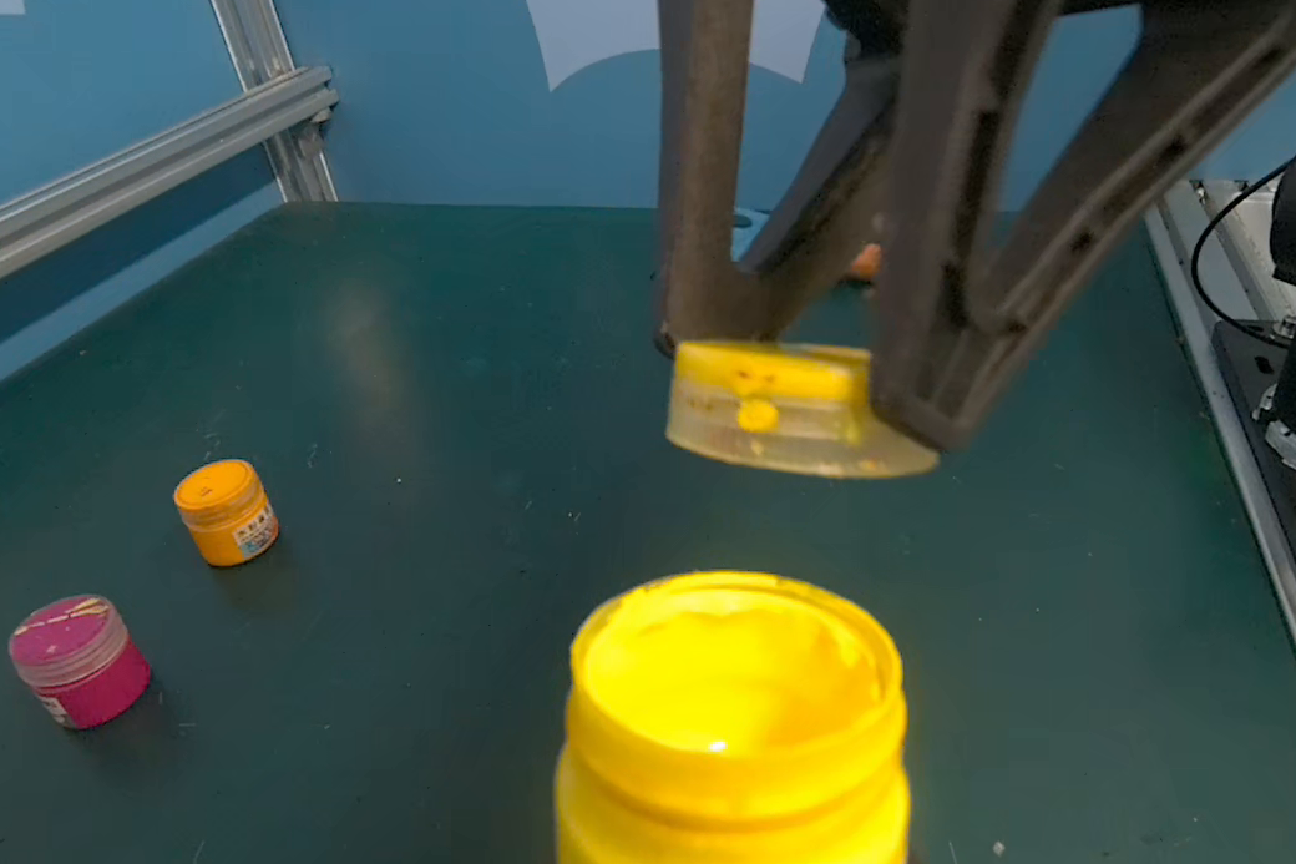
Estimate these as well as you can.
The yellow paint jar @ x=734, y=801 stays where it is. Does the pink jar @ x=77, y=660 need to be moved left or right to reach it?
right

Tell me whether the yellow paint jar @ x=734, y=801 has to head closer to the camera or farther from the camera to reach the pink jar @ x=77, y=660.
farther

